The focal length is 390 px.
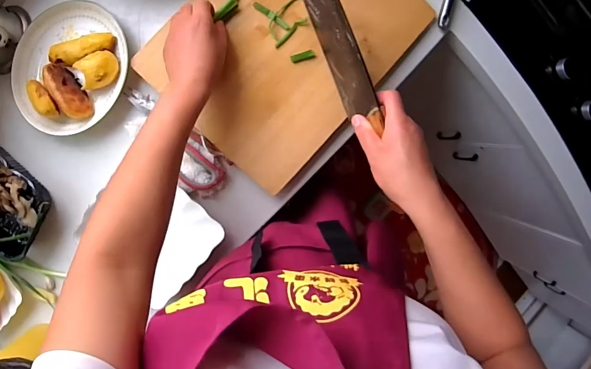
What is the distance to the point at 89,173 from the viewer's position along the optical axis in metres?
0.515

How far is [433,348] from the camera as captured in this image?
251 mm

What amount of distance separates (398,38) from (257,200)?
0.314m

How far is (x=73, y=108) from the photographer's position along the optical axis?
46.5 centimetres

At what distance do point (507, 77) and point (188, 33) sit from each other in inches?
20.85

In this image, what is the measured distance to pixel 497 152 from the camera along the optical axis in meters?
0.809

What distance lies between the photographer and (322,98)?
1.709 feet

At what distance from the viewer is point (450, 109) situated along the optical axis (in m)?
0.851

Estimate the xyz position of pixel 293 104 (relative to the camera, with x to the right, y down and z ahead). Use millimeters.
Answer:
(-2, -109, 516)

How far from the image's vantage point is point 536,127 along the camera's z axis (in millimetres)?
613

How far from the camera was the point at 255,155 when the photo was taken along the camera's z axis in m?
0.516

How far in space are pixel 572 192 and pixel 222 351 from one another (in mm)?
736

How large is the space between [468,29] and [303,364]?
57.0cm

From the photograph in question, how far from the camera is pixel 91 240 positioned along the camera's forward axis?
305 mm

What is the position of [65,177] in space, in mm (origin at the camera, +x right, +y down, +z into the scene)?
(-351, -5, 512)

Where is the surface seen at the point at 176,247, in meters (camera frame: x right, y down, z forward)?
(-0.170, 0.093, 0.531)
